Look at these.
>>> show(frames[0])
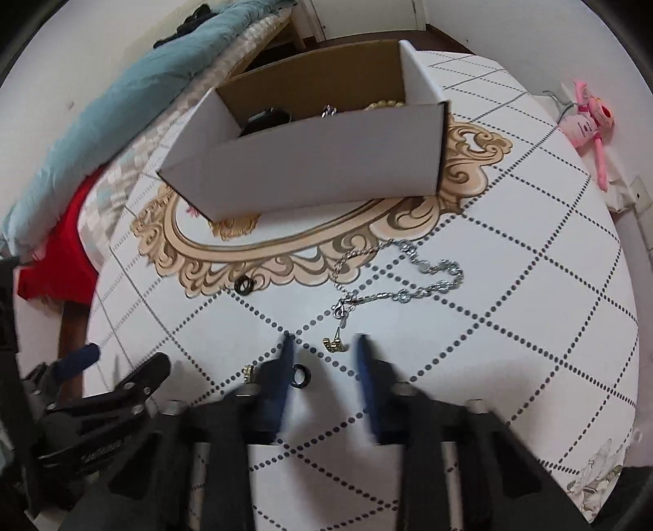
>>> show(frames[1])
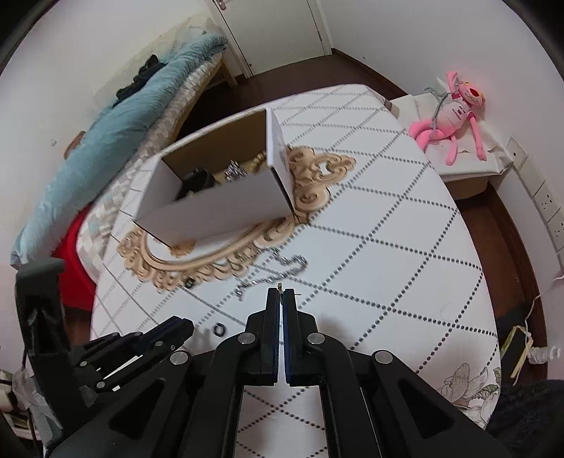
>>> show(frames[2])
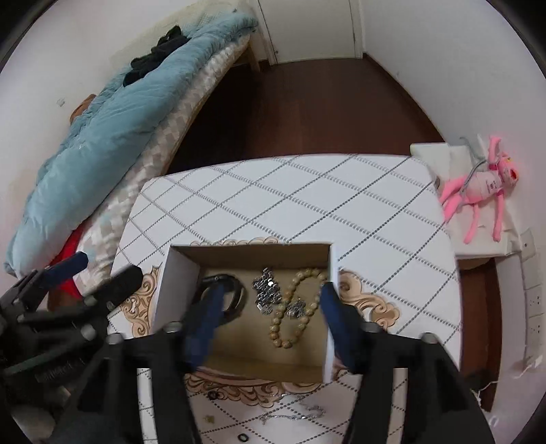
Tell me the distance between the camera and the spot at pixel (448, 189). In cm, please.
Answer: 45.5 cm
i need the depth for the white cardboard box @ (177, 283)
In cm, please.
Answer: 22.3 cm
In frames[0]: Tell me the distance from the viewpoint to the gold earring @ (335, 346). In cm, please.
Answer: 13.1 cm
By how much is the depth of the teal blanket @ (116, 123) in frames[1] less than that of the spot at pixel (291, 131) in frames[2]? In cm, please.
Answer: 58.4 cm
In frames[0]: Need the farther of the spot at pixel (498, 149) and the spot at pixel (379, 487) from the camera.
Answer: The spot at pixel (498, 149)
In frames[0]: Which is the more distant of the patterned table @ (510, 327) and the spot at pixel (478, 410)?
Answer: The patterned table @ (510, 327)
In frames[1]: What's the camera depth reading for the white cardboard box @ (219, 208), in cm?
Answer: 20.7 cm
